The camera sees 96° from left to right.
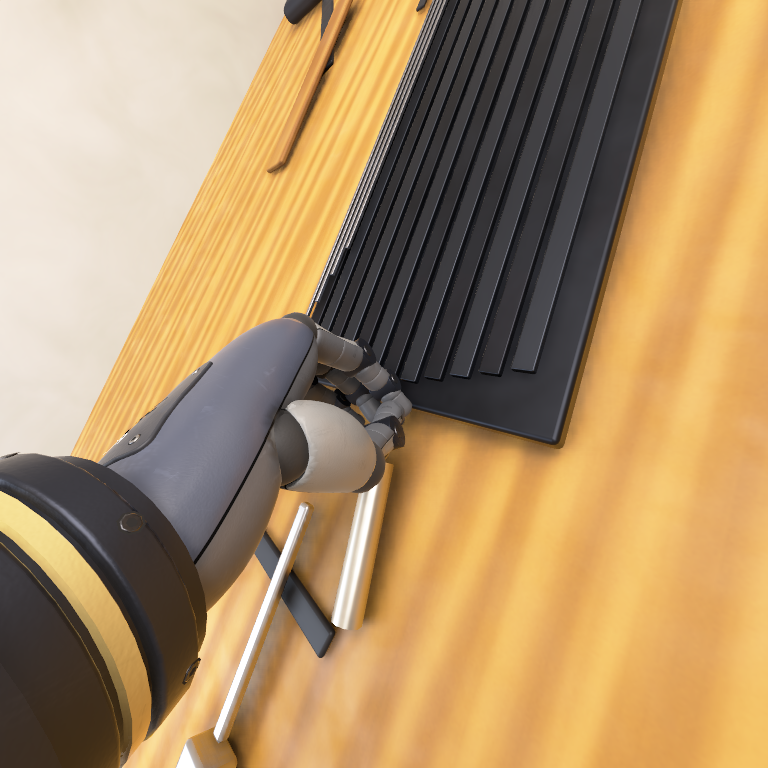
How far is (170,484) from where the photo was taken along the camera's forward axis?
0.07 m

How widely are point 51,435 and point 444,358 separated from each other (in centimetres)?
187.1

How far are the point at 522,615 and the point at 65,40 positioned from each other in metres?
2.14

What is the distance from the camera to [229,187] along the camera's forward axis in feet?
2.08

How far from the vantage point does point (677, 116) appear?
0.18m

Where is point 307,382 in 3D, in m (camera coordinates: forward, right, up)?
(0.118, -0.026, 0.001)

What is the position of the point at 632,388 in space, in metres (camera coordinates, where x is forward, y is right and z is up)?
(0.156, 0.113, -0.002)

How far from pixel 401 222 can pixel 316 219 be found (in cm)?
16.1

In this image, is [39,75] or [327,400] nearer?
[327,400]

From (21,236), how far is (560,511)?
189.0 cm

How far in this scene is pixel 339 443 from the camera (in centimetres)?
10.5

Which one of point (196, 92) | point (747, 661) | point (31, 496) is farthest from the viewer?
point (196, 92)

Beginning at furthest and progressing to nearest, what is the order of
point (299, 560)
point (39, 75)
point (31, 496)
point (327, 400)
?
point (39, 75)
point (299, 560)
point (327, 400)
point (31, 496)

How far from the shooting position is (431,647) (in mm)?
170

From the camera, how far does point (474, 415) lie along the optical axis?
0.593 ft

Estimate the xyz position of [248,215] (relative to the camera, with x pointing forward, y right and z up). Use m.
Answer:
(0.526, -0.208, 0.259)

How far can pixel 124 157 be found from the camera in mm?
1429

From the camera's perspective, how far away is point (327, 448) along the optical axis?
101mm

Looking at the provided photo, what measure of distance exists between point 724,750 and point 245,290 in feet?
1.64

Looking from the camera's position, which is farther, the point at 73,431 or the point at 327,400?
the point at 73,431

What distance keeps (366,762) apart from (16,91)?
2.03 m

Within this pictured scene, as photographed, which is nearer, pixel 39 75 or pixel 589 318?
pixel 589 318

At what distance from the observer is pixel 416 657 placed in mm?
173
